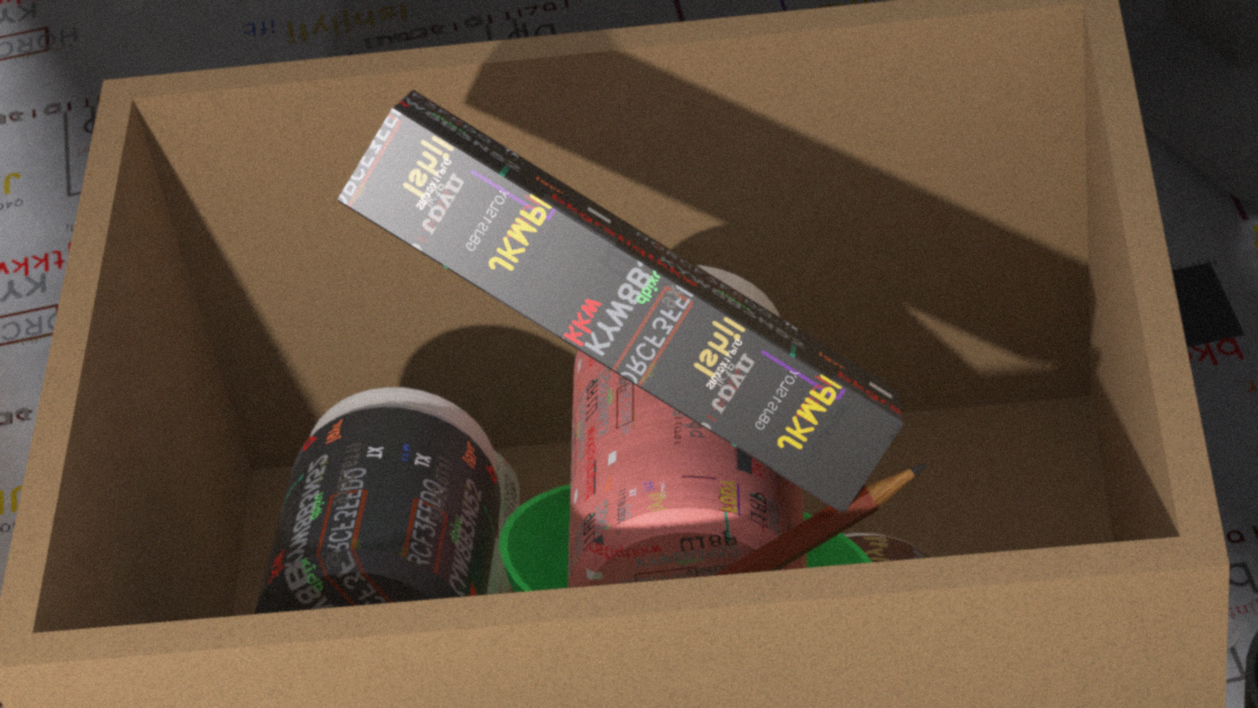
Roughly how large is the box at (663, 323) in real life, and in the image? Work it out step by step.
Physical span ≈ 20.5 cm
Endpoints: (371, 143), (880, 458)
Span in pixels = √((880 − 371)² + (458 − 143)²) = 599 px
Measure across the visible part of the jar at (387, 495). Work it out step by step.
Physical span ≈ 8.4 cm
Endpoints: (283, 504), (499, 486)
Span in pixels = √((499 − 283)² + (504 − 486)²) = 217 px
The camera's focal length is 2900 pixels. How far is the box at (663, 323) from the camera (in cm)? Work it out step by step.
Distance = focal length × physical span ÷ span in pixels = 2900 × 20.5 ÷ 599 = 99.2 cm
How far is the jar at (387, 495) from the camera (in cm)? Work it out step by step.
Distance = focal length × physical span ÷ span in pixels = 2900 × 8.4 ÷ 217 = 112.3 cm
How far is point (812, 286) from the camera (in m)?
1.217
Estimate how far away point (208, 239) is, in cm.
119.8
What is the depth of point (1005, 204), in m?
1.185
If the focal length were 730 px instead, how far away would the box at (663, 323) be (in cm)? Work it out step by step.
Distance = focal length × physical span ÷ span in pixels = 730 × 20.5 ÷ 599 = 25.0 cm
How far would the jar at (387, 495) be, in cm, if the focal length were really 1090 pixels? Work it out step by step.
Distance = focal length × physical span ÷ span in pixels = 1090 × 8.4 ÷ 217 = 42.2 cm
